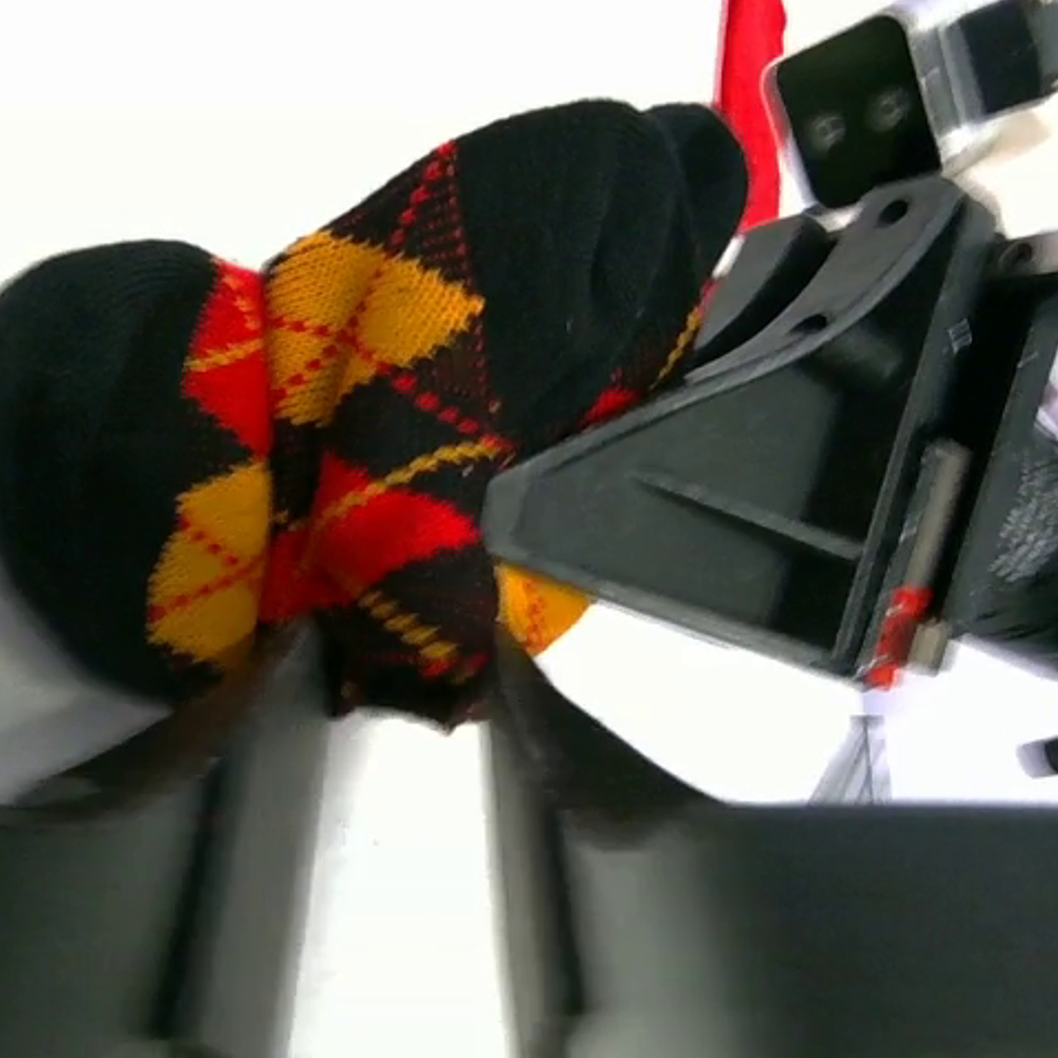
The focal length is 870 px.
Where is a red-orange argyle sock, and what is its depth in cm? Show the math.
Position in the image: (224, 450)
Endpoints: (4, 566), (684, 358)
Size in the image = sqrt((684 - 4)^2 + (566 - 358)^2) = 711 px
Actual size: about 11.7 cm
Depth = focal length * actual size / size in the image = 870 * 11.7 / 711 = 14.3 cm
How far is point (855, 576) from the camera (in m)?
0.165
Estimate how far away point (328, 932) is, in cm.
17.2
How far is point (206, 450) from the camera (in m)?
0.130
